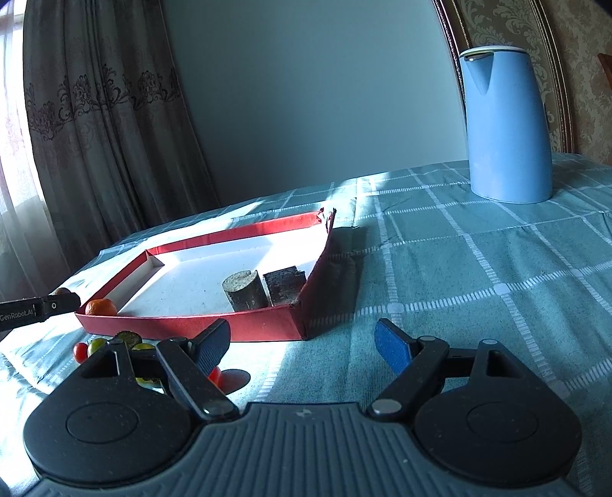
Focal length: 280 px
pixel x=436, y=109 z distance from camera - 86.1 cm
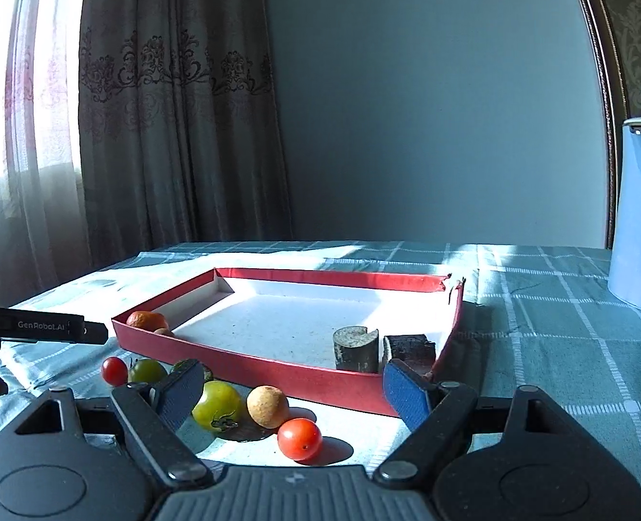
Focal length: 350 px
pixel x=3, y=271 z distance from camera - 73.9 cm
